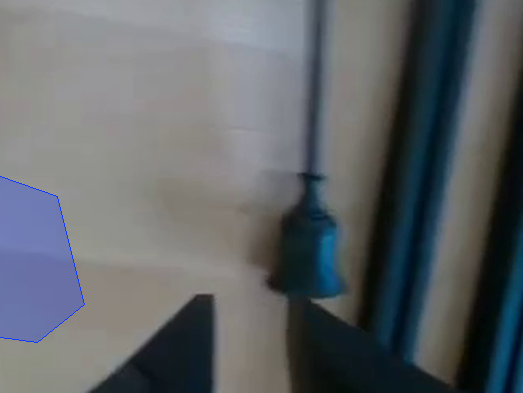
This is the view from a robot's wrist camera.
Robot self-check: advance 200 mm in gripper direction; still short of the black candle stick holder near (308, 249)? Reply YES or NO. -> NO.
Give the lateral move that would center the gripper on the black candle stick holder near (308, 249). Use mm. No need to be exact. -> Close to 28 mm right.
